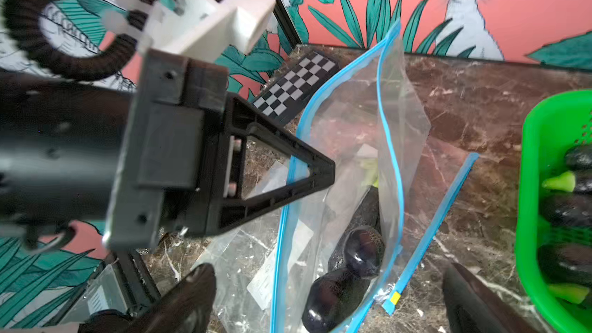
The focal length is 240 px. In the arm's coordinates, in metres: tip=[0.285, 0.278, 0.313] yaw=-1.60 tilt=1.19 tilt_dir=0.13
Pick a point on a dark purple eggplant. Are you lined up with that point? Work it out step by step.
Dark purple eggplant: pixel (567, 209)
Where the gripper would land if lowered straight down: (413, 329)
Offset right in the image ≈ 0.205 m
Offset up in the image ≈ 0.100 m
Image right, in the arm's axes = (cos(yaw), sin(yaw)) = (cos(-1.60), sin(-1.60)) = (-0.029, -1.000)
Image up, in the arm's axes = (-sin(yaw), cos(yaw)) = (1.000, -0.029)
Move = offset right · image right + offset up · image up = 0.205 · (-0.029, -1.000) + 0.100 · (1.000, -0.029) = (0.094, -0.208) m
New position = tip + move = (0.285, 0.278) + (0.094, -0.208) = (0.379, 0.070) m
Length of the move = √(0.094² + (-0.208)²) = 0.228 m
Lined up (within 0.02 m)? 0.228 ≥ 0.02, so no
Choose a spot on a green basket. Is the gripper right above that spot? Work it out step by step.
Green basket: pixel (565, 121)
Where the gripper would land if lowered straight down: (413, 329)
Offset right in the image ≈ 0.243 m
Offset up in the image ≈ 0.193 m
Image right, in the arm's axes = (cos(yaw), sin(yaw)) = (cos(-1.60), sin(-1.60)) = (-0.029, -1.000)
Image up, in the arm's axes = (-sin(yaw), cos(yaw)) = (1.000, -0.029)
Move = offset right · image right + offset up · image up = 0.243 · (-0.029, -1.000) + 0.193 · (1.000, -0.029) = (0.186, -0.249) m
New position = tip + move = (0.285, 0.278) + (0.186, -0.249) = (0.471, 0.029) m
Length of the move = √(0.186² + (-0.249)²) = 0.311 m
Lined up (within 0.02 m)? 0.311 ≥ 0.02, so no
